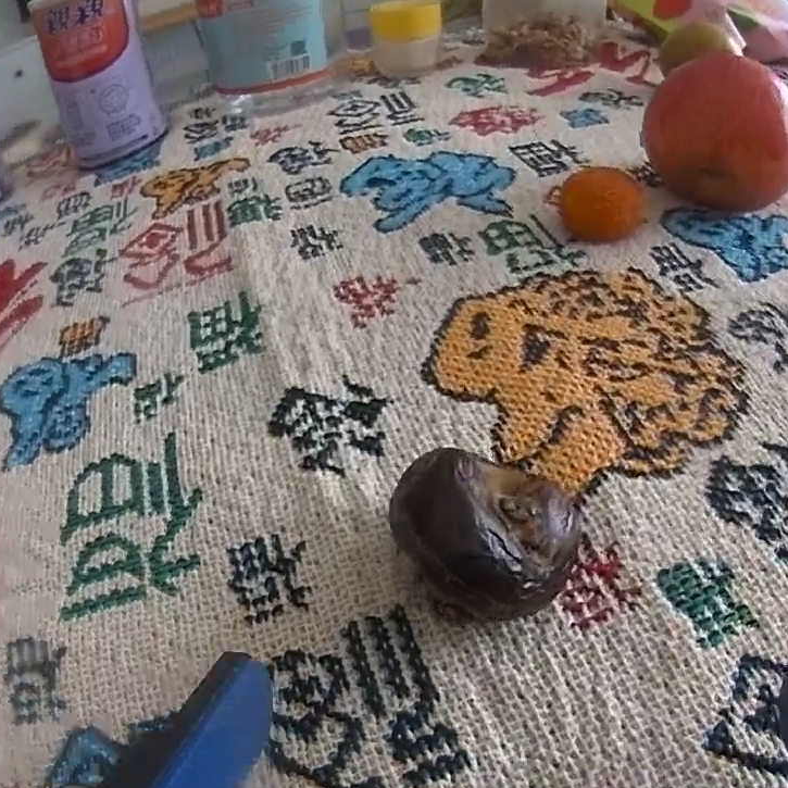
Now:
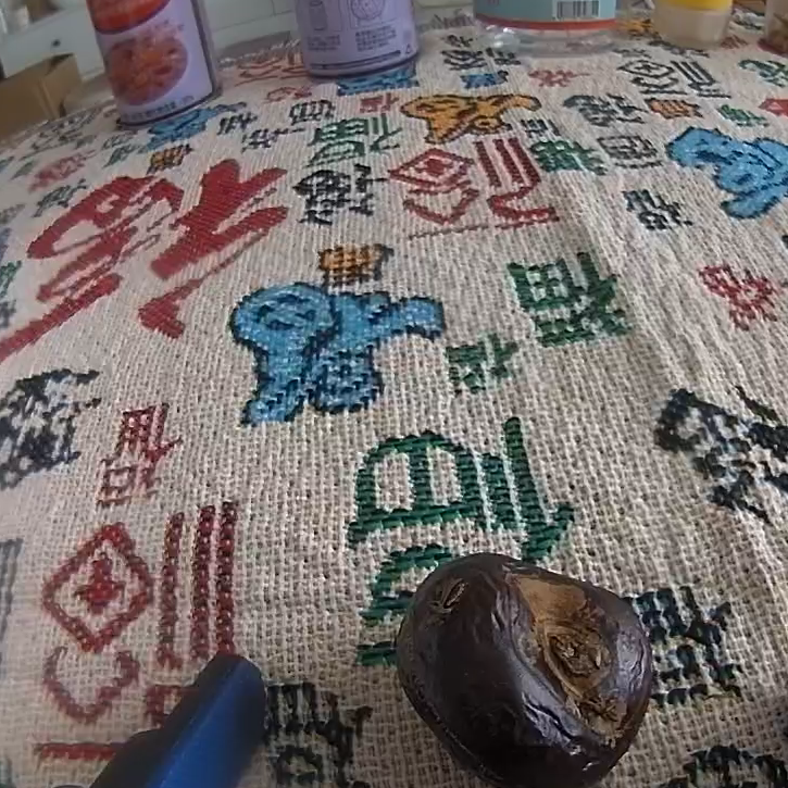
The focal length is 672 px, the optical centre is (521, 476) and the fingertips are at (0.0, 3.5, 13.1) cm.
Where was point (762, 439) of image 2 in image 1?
[354, 413]
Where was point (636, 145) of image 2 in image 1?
[316, 185]
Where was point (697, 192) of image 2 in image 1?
[356, 217]
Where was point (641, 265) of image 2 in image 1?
[285, 292]
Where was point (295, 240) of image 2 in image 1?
[46, 322]
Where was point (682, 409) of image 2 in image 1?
[290, 402]
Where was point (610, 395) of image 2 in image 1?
[241, 402]
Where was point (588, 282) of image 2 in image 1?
[242, 315]
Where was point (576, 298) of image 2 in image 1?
[231, 330]
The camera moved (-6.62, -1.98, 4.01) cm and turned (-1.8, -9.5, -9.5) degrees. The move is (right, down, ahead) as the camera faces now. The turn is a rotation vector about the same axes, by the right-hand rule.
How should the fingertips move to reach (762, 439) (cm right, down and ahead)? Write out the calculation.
Same point in image 1: (354, 413)
Lens distortion: small
Corrected for the turn = (354, 413) rotated by (1.8, 9.5, 9.5) degrees = (482, 376)
Parallax in x = 482 − 762 = -280 px
Pixels from centre = 482 − 521 = -39 px
Depth = (focal length × move right − pixels from centre × move ahead) / parallax = (672 × (-6.62) − (-39) × 4.01) / (-280) = (-4448.64 − (-156.39)) / (-280) = -4292.25 / (-280) = 15.3 cm
Right of the camera ≈ 5.8 cm
Down from the camera ≈ -0.9 cm
From the fingertips = (right, down, depth) − fingertips = (5.8, -0.9, 15.3) − (0.0, 3.5, 13.1) = (5.8, -4.4, 2.2) cm
Between the fingers? no
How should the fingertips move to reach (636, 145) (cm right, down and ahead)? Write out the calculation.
Same point in image 1: (316, 185)
Lens distortion: too large to triangulate
Depth ≈ 23.2 cm
Right of the camera ≈ 4.4 cm
Down from the camera ≈ -12.7 cm
From the fingertips = (right, down, depth) − fingertips = (4.4, -12.7, 23.2) − (0.0, 3.5, 13.1) = (4.4, -16.2, 10.1) cm
Between the fingers? no
